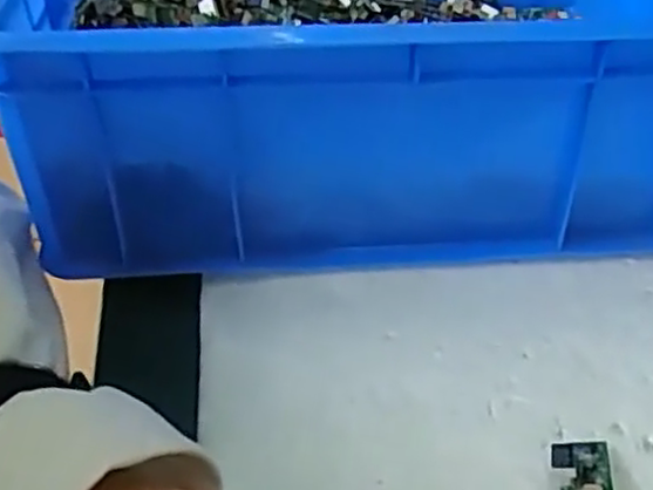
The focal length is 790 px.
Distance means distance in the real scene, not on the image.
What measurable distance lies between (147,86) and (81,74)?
24 millimetres

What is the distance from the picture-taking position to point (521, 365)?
337mm

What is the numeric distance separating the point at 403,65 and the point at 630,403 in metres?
0.17

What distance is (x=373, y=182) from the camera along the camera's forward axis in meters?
0.35

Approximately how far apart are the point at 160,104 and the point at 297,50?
6.2 cm

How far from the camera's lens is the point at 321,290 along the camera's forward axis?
0.37 metres

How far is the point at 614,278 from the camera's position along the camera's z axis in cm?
36.8

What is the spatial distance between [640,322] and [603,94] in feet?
0.35

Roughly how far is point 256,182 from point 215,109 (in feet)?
0.14

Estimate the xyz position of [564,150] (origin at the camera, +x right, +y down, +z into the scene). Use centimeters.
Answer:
(10.4, -4.2, 33.7)

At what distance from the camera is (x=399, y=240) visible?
372mm

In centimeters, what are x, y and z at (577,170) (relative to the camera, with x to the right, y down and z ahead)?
(11.3, -3.4, 34.7)

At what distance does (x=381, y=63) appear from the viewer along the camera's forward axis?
290 mm

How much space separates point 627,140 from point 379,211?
114 millimetres

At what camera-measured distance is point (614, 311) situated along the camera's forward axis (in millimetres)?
358

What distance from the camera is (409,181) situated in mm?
347

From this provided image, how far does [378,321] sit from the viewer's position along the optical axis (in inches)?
13.88

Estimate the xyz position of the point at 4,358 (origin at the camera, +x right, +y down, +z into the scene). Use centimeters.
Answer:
(-10.8, 3.6, 28.3)
